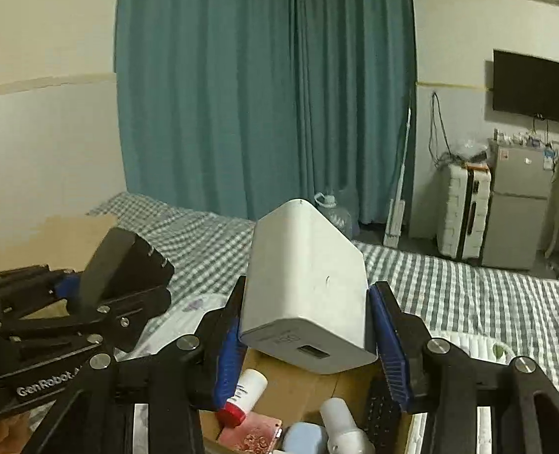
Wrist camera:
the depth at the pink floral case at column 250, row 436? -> About 30 centimetres
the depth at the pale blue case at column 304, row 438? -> About 28 centimetres
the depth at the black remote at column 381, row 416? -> About 29 centimetres
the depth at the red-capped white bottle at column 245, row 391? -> About 33 centimetres
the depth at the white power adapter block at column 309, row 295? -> About 9 centimetres
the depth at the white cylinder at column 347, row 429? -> About 26 centimetres
